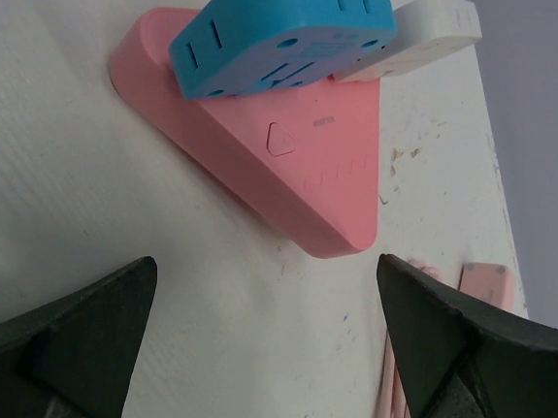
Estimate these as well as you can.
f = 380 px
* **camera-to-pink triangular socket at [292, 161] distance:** 16 centimetres.
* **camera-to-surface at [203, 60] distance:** 10 centimetres.
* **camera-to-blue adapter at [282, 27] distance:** 9 centimetres.
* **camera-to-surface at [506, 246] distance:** 49 centimetres.
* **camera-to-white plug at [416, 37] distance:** 14 centimetres.
